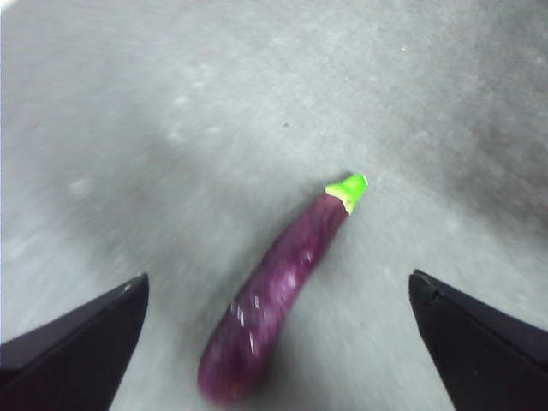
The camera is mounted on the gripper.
In three-dimensional space, how far apart are the eggplant @ (x=274, y=295) and pixel (x=199, y=325) (centimetres)? Leave out the unit.
=> 7.0
From the camera's point of view, is pixel (x=61, y=62) more than 20 centimeters away? Reply YES or NO.
=> YES.
Does pixel (x=199, y=325) appear closer to the camera than pixel (x=145, y=130) in this picture? Reply YES or NO.
=> YES.
am i right that pixel (x=313, y=293) is further from camera than pixel (x=350, y=36)
Reply YES or NO.
=> NO.
Please tell me the depth of the eggplant @ (x=274, y=295) as seen from the camera. [centimetres] Leave out the unit.
=> 24.2
Is pixel (x=50, y=208) nearer the camera than pixel (x=152, y=378), or is it the reverse?
=> pixel (x=152, y=378)
